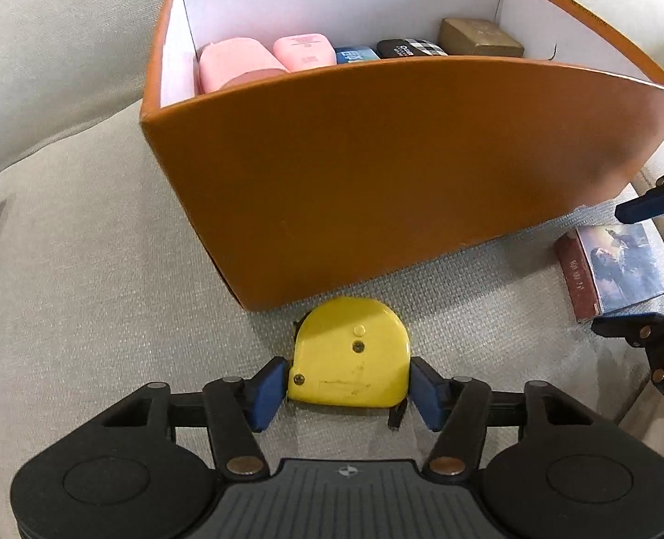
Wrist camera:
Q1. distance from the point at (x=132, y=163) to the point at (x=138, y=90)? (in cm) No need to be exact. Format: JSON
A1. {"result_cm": 14}

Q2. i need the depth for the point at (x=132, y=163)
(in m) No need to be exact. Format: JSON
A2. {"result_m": 0.22}

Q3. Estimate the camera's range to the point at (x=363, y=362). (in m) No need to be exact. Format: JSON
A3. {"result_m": 0.14}

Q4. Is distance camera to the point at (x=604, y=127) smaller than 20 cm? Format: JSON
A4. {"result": true}

